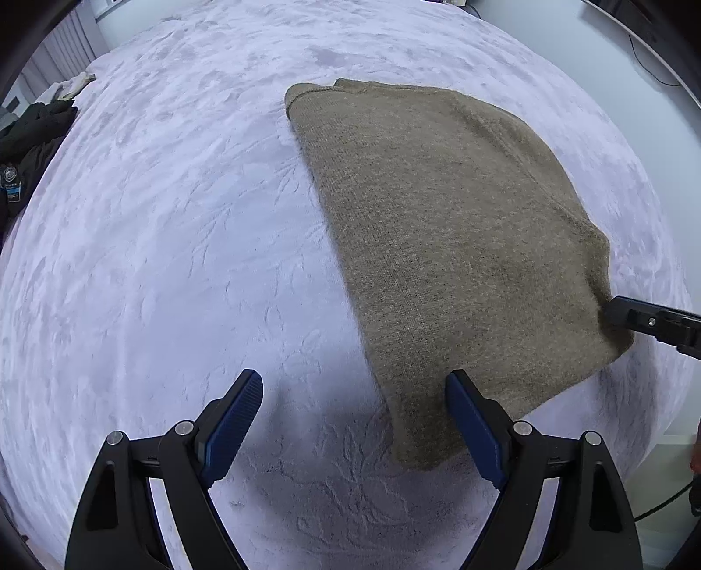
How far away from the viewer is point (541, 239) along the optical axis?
0.478ft

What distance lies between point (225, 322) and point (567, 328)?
0.218 metres

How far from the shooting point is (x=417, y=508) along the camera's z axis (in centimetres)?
12.5

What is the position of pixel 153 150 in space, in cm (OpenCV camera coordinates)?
(-21.4, -16.1, 20.0)

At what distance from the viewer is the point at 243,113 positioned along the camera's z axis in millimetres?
210

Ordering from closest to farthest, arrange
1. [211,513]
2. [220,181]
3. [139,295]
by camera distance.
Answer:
[211,513], [139,295], [220,181]

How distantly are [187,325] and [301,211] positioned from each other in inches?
4.24

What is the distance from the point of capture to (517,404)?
120 millimetres

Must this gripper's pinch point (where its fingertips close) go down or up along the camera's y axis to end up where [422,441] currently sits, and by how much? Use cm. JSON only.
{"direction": "down", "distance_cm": 3.6}

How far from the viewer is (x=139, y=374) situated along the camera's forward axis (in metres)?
0.142

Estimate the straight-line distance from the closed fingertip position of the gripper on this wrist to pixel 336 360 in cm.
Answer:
2.0

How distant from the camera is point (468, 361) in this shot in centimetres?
12.3

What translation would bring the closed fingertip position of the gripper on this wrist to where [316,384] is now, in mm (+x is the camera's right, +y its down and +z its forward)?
(-19, 12, 14)

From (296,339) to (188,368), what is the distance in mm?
75

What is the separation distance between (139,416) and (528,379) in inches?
9.89

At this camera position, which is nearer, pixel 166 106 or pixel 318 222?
pixel 318 222

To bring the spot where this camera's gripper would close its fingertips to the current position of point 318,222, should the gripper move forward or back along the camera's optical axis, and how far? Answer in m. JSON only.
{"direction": "forward", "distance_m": 0.042}

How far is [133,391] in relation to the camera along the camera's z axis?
5.46 inches

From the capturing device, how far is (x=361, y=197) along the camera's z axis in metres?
0.144

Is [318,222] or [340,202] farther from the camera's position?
[318,222]

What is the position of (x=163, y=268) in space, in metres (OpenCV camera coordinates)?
(-0.137, -0.023, 0.163)

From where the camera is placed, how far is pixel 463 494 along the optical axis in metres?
0.125

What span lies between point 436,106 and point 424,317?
7.08 inches

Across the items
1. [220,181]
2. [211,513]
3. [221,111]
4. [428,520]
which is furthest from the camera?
[221,111]

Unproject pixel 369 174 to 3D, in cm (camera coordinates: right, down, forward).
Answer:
(1.0, -7.4, 14.7)

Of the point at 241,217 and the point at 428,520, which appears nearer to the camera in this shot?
the point at 428,520

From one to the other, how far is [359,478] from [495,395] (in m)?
0.088
